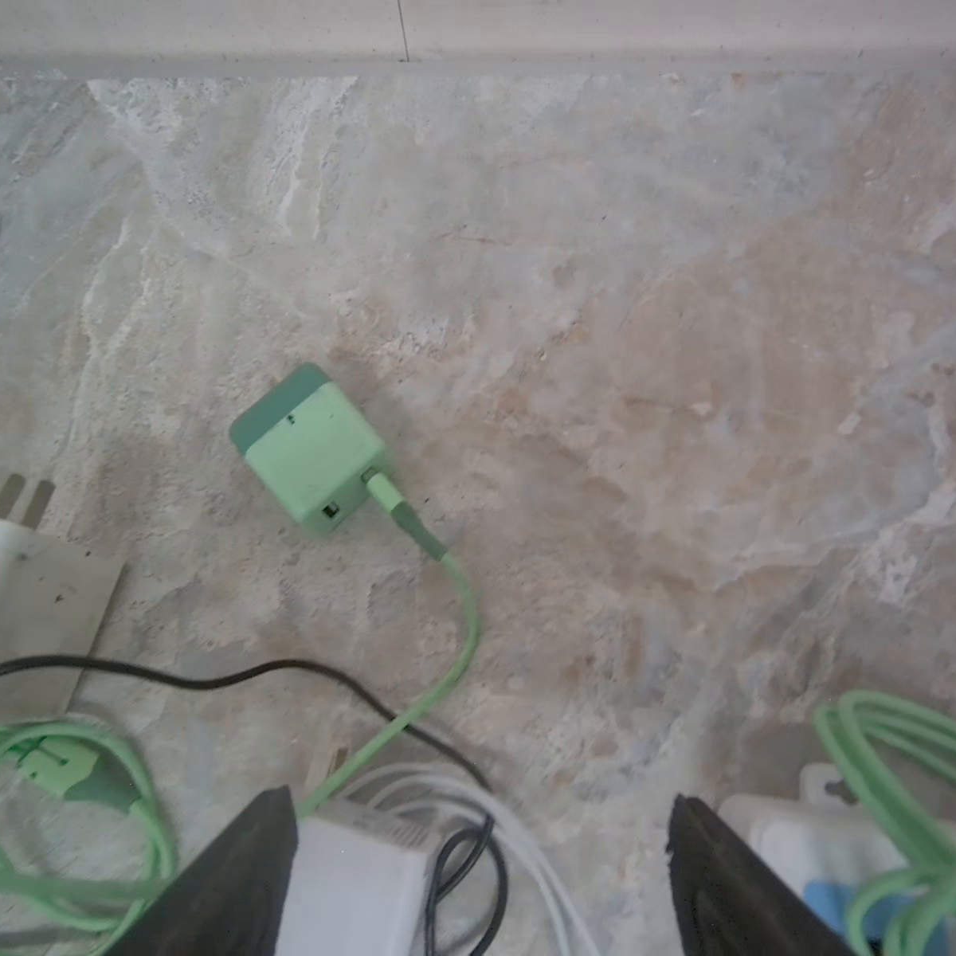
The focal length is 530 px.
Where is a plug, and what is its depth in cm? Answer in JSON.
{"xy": [307, 440], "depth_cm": 19.0}
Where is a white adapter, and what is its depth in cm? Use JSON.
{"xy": [365, 854], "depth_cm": 14.7}
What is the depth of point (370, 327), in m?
0.23
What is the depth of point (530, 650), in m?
0.19
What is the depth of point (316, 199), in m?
0.26
